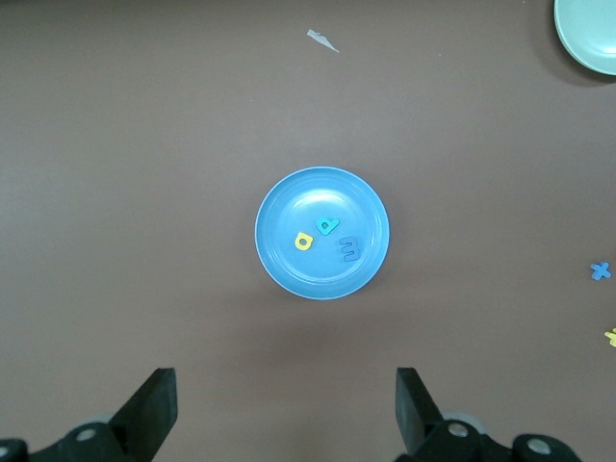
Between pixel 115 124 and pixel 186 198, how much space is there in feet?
0.508

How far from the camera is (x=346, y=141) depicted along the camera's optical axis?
1.839 ft

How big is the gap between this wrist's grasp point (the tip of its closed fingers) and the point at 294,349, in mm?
445

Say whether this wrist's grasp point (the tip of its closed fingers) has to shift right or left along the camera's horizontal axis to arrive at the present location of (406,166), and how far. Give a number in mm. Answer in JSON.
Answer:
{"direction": "right", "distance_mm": 155}

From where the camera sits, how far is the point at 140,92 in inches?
22.06

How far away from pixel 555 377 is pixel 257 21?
717 millimetres

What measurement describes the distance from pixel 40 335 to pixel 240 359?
327mm

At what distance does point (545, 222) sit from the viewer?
0.565 meters

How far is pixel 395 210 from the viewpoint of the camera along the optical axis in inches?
22.36

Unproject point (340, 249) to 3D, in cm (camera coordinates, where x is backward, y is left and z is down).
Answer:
(-56.8, -4.4, 2.2)

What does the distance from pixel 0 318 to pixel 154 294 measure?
25.8cm

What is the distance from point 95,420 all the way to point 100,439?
639mm

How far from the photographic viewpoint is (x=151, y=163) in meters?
0.570

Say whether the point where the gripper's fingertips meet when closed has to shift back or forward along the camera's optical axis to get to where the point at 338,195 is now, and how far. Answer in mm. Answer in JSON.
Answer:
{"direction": "forward", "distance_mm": 396}

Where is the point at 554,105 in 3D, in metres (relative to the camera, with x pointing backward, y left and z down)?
(-0.548, -0.362, -0.193)

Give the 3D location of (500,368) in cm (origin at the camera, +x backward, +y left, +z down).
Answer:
(-58.7, -30.0, 21.1)

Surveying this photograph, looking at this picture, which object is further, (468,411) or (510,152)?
(468,411)

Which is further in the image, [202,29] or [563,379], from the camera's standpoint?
[563,379]

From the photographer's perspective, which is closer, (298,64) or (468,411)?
(298,64)

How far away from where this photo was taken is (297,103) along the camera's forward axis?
557 mm

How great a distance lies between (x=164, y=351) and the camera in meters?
0.597

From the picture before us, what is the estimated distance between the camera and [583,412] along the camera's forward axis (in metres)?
0.591

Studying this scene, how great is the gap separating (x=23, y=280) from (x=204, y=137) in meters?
0.373

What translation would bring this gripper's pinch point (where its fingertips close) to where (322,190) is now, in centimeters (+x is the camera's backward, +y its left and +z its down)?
(-39.5, -2.8, -13.0)

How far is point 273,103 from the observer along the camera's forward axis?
558 mm
